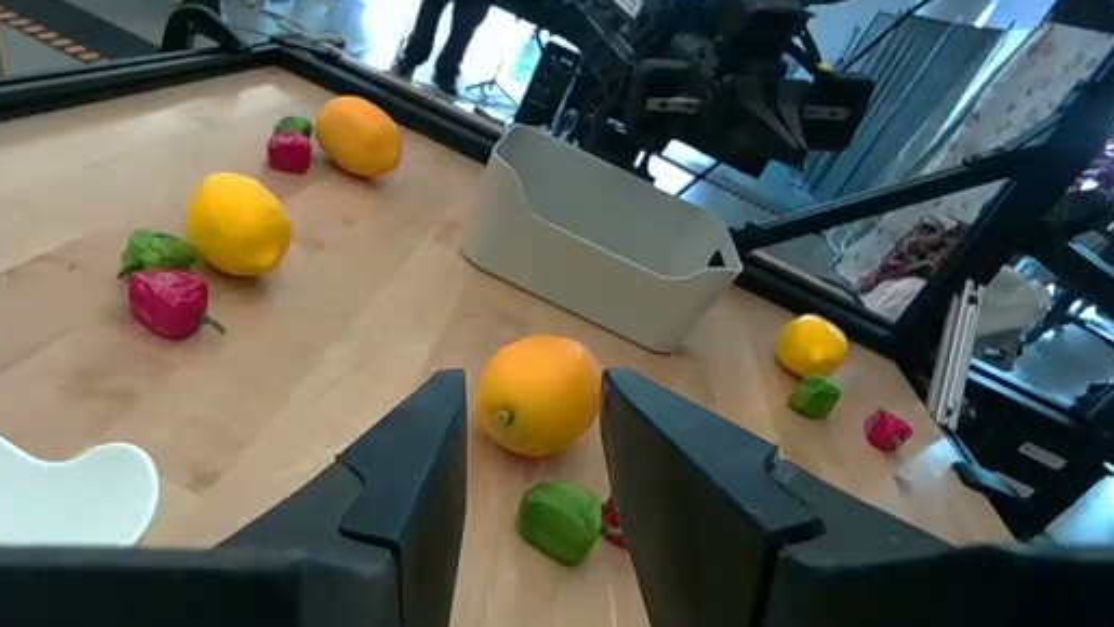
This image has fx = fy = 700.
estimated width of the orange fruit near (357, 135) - 7.1 cm
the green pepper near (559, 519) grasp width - 3.4 cm
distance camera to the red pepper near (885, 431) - 51.7 cm
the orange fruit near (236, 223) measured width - 5.4 cm
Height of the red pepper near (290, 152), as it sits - 2.1 cm
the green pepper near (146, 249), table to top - 2.1 cm
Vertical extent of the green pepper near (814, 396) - 2.3 cm
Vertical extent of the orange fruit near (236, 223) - 4.5 cm
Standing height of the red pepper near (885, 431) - 2.0 cm
